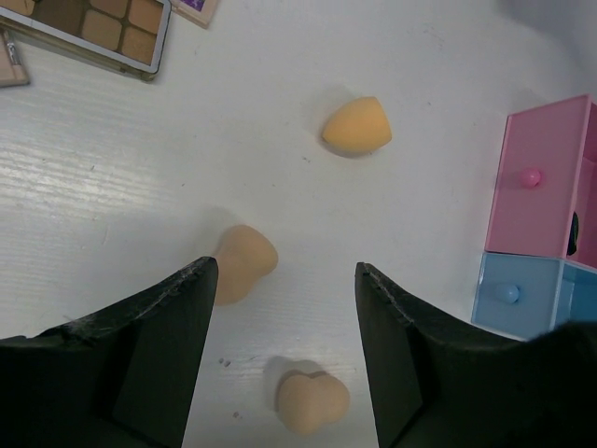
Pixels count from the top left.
Verify: TCP axis passes within 50 millimetres of the palette near 118,35. Write 1 for yes and 0 for no.

0

Need depth of the palette near 118,35 from the camera. I need it in mm. Leave out the unit.

215

